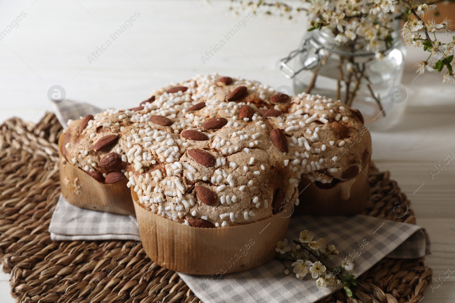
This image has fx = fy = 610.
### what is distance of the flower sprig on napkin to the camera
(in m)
0.448 m

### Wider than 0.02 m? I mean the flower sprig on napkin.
yes

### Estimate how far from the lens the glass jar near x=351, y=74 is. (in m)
0.570 m

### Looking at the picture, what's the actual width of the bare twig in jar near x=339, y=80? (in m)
0.004 m

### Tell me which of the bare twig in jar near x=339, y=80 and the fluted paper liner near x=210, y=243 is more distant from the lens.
the bare twig in jar

